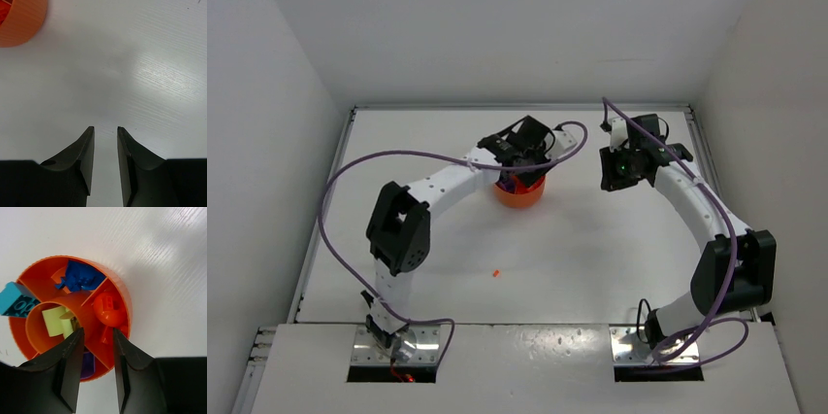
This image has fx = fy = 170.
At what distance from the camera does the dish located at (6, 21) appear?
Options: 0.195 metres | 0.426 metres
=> 0.195 metres
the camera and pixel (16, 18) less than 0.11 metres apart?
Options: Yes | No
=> No
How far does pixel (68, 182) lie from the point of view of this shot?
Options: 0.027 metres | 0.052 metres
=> 0.052 metres
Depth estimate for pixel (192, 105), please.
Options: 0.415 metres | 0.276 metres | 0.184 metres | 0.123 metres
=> 0.276 metres
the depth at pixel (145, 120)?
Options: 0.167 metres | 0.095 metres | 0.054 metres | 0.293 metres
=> 0.293 metres
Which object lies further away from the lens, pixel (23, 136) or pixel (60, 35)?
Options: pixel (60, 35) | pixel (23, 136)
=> pixel (23, 136)
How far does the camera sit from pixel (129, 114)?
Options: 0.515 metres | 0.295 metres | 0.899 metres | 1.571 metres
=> 0.295 metres
